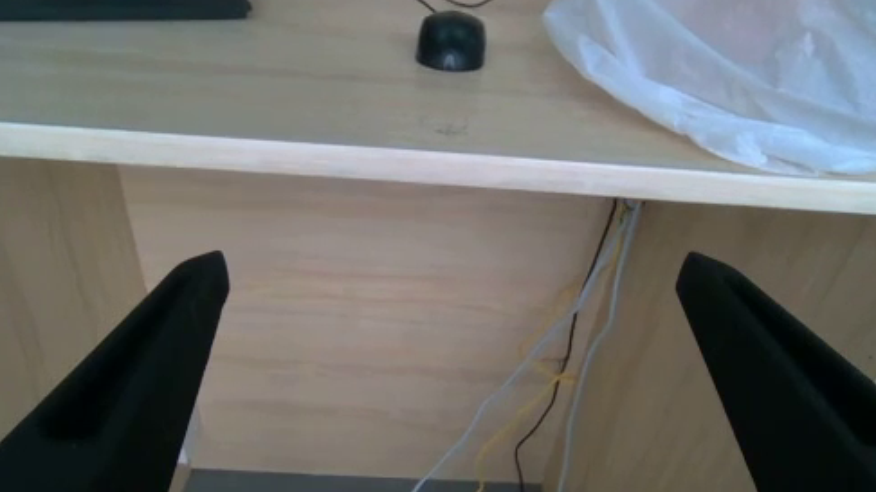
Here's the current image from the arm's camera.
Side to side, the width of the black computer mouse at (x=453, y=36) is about 0.045 metres.
